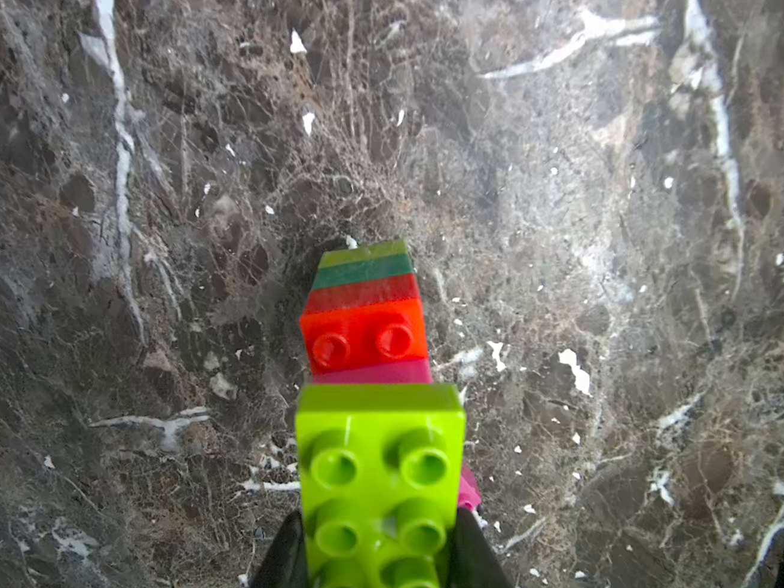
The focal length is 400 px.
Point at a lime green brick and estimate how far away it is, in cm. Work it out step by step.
Pixel: (376, 435)
Endpoints: (304, 523), (454, 522)
Apparent size = √((454 - 304)² + (523 - 522)²) = 150 px
Actual size ≈ 2.9 cm
Distance from the camera = focal length · actual size / apparent size = 400 · 2.9 / 150 = 7.7 cm
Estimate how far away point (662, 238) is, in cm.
19.3
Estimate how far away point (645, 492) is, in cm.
24.7
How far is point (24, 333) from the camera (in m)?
0.212
